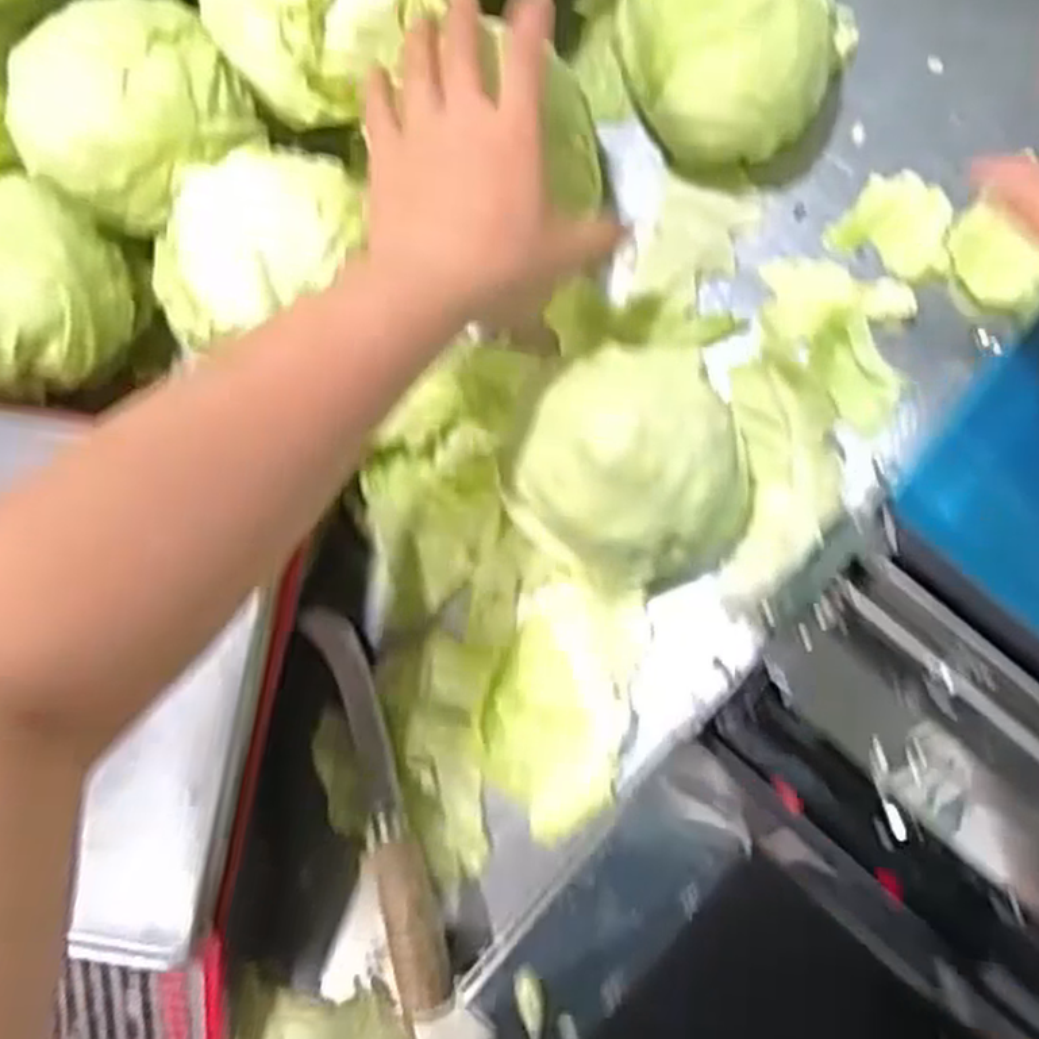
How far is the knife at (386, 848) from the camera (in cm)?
51.5
